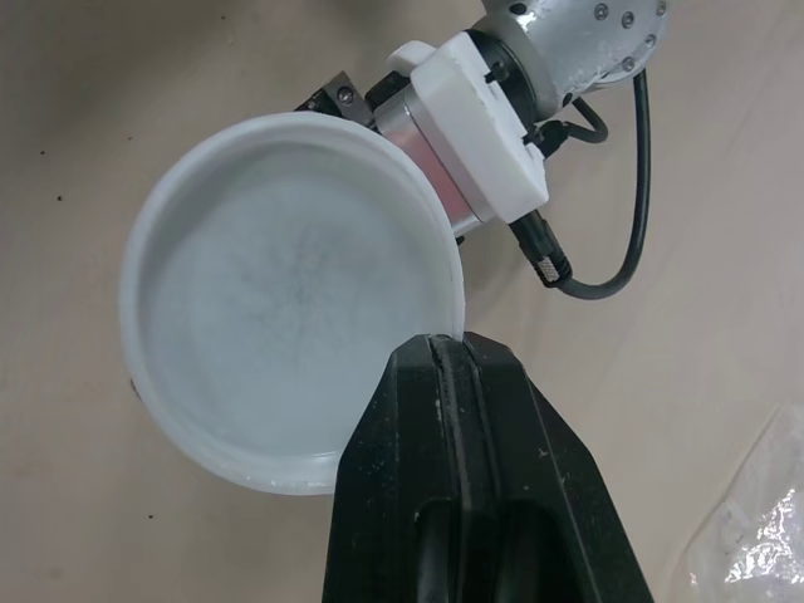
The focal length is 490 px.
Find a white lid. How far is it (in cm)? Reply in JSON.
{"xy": [292, 251], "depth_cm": 10.7}
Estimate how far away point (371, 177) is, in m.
0.106
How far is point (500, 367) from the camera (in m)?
0.074
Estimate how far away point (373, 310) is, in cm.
11.3
